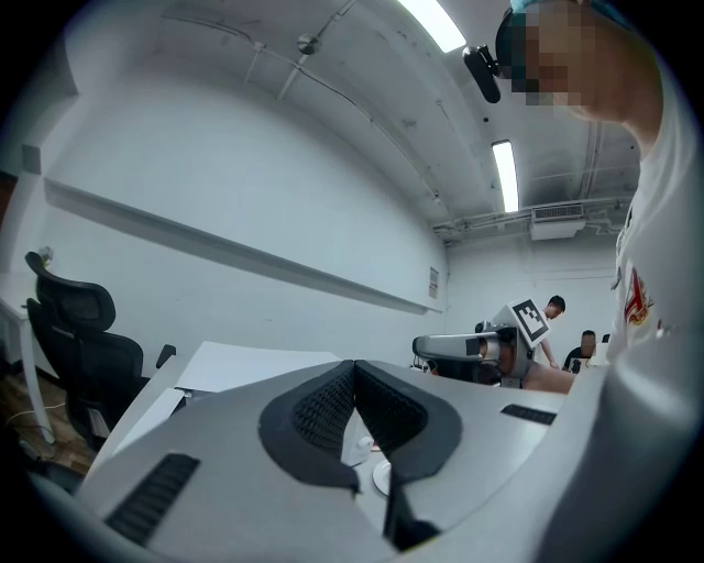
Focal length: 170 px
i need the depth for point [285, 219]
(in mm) 1212 millimeters.
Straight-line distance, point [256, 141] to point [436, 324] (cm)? 379.8 centimeters.
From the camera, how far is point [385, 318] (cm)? 216.8 centimeters.
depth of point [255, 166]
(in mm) 1035 millimeters.
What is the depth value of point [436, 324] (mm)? 3048 millimeters.
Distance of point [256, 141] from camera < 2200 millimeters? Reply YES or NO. YES.
